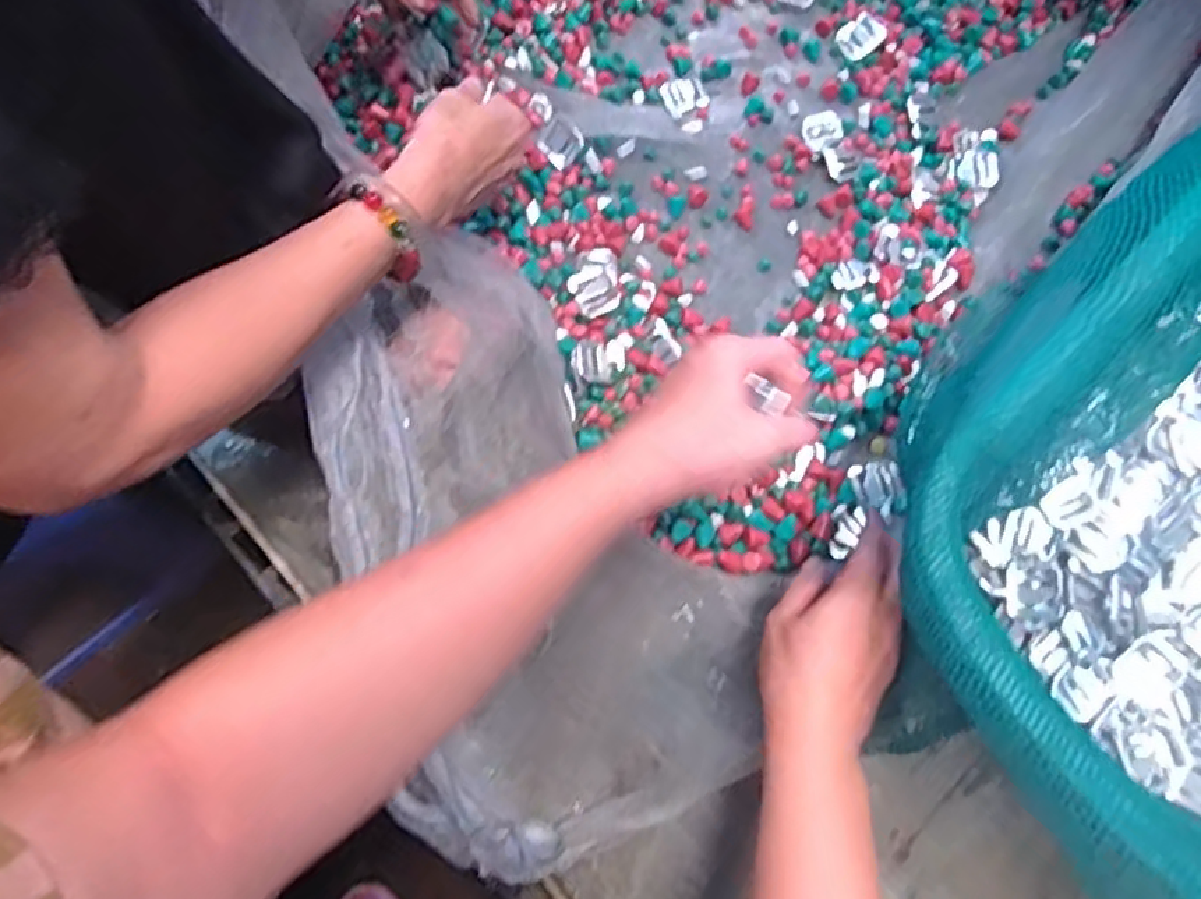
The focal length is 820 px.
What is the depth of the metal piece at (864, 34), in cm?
66.4
